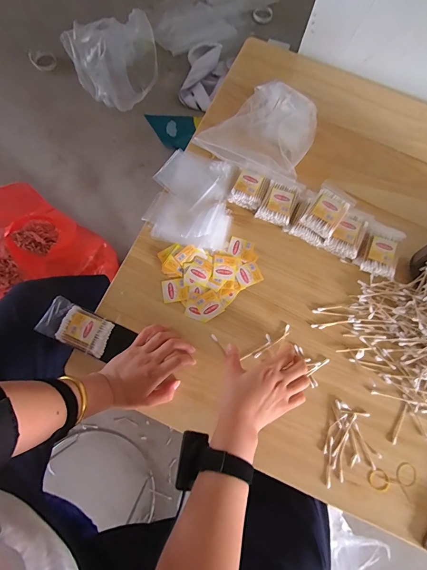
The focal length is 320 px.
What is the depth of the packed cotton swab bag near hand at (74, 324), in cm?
52.3
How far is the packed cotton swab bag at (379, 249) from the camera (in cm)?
56.2
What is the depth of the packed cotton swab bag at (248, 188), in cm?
58.4
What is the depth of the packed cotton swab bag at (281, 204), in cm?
57.9
